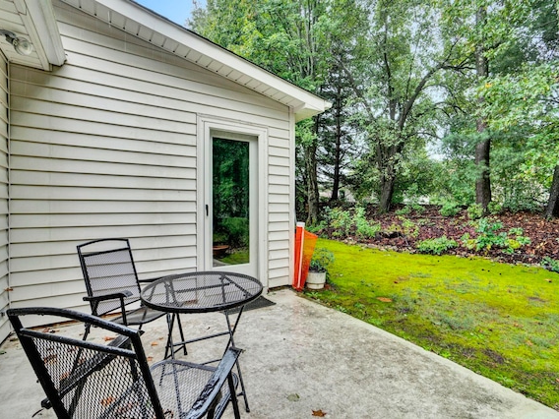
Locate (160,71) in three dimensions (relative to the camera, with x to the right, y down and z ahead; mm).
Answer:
(-1321, -1544, 3276)

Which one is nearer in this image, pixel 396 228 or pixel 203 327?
pixel 203 327

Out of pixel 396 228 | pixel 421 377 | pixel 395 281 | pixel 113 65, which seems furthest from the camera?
pixel 396 228

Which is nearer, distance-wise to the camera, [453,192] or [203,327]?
[203,327]

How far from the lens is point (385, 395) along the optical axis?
1837 millimetres

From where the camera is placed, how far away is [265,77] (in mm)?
3578

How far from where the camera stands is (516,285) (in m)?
4.35

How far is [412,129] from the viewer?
999cm

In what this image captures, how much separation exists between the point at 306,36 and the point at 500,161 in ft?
22.6

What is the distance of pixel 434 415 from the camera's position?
5.47 ft

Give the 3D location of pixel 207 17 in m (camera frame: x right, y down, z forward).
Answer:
(-2.89, -7.72, 11.77)

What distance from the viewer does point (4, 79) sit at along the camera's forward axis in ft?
8.33

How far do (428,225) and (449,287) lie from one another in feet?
14.5

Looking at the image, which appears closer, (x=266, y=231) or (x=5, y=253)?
(x=5, y=253)

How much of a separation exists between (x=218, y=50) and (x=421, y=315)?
12.3ft

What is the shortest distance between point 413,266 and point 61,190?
5600mm

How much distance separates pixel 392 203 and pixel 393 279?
22.9 ft

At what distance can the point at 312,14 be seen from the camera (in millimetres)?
9564

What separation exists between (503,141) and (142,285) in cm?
948

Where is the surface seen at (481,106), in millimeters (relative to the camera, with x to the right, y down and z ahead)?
(4526, -2302, 6540)

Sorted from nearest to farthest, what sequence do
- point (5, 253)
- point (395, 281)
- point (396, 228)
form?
point (5, 253)
point (395, 281)
point (396, 228)

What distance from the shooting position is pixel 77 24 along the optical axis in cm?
284

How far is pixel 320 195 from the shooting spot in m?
12.9
